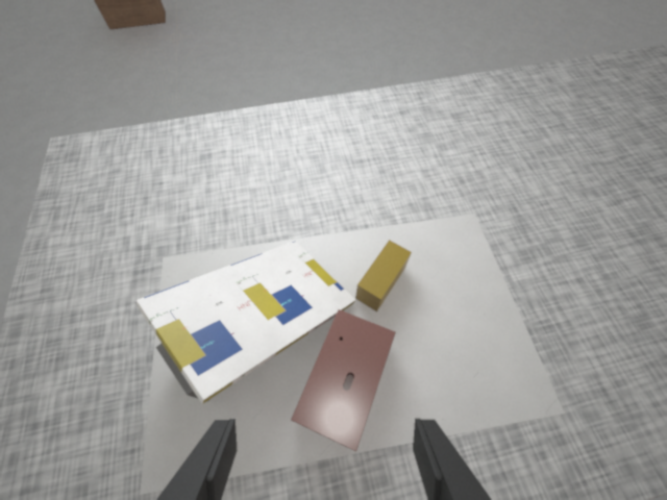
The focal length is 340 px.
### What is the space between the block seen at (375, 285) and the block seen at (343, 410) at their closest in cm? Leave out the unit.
3.3

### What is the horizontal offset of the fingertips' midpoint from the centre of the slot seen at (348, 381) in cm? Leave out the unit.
5.4

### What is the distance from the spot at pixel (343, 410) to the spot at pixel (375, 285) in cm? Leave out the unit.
14.5

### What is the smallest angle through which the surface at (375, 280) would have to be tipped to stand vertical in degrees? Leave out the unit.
90

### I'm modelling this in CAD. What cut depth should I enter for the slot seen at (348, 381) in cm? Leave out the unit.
1.5

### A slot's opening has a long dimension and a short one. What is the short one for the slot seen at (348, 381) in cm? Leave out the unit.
0.8

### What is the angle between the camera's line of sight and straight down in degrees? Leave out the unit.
29

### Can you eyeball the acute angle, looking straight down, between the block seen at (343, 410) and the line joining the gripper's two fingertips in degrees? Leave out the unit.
67

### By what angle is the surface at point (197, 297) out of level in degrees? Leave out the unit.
28

